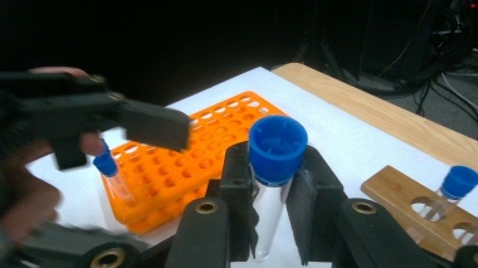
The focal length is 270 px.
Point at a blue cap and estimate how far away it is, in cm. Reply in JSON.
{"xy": [278, 135], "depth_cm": 7.3}
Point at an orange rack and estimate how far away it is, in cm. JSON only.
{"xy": [167, 175], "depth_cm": 31.2}
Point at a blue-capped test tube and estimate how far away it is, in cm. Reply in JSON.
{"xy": [105, 162], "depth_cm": 24.1}
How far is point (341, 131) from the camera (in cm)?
40.5
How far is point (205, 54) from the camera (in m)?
1.17
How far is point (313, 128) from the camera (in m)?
0.42
